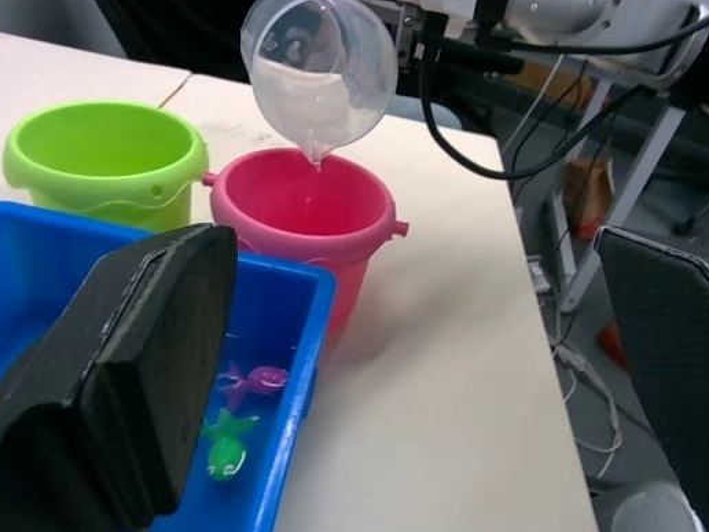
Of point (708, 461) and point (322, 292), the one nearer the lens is point (708, 461).
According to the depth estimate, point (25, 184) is twenty-nine centimetres from the camera.
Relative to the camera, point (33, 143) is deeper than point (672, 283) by twenty-five centimetres.
